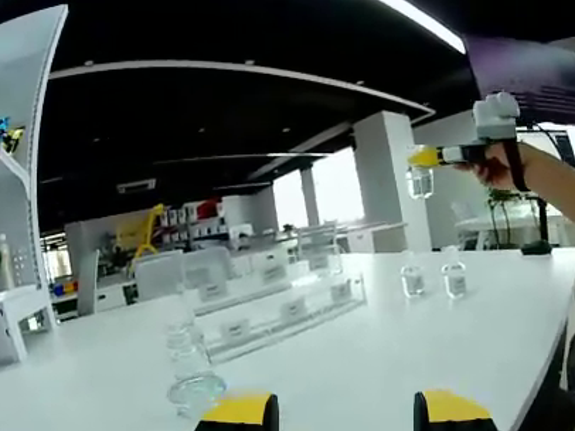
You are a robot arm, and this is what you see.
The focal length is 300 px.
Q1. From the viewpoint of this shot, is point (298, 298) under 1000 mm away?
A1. Yes

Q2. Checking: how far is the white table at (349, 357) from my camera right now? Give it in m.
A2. 0.337 m

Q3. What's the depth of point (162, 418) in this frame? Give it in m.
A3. 0.250 m

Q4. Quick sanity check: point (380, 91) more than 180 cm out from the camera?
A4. Yes

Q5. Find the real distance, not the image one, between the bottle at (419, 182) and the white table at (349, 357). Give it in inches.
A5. 11.9 in

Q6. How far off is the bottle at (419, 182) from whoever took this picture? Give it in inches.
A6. 18.0 in

